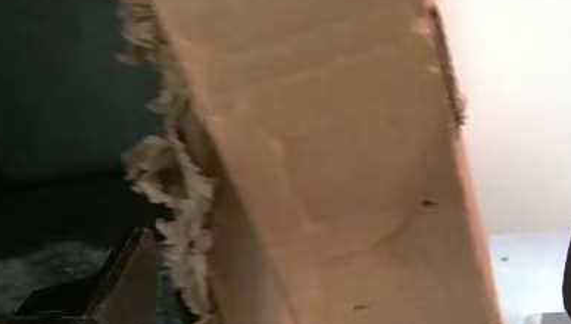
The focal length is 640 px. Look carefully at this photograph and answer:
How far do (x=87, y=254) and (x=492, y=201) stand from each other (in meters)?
0.273

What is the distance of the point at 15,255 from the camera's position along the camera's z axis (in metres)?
0.417

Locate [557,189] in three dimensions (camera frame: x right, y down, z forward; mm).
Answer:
(186, 19, 430)

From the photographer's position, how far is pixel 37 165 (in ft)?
1.595

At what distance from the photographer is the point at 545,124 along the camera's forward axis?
407 millimetres

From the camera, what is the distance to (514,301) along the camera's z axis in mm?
943

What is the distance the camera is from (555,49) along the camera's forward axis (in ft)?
1.256

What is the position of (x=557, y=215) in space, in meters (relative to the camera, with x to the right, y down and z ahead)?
(0.191, 0.038, 0.442)

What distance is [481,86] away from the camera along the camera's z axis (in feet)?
1.303

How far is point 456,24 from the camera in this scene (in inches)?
14.98

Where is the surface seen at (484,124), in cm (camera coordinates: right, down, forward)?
(12.8, -2.4, 41.0)

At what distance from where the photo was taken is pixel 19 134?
475 millimetres

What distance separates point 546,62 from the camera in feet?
1.271
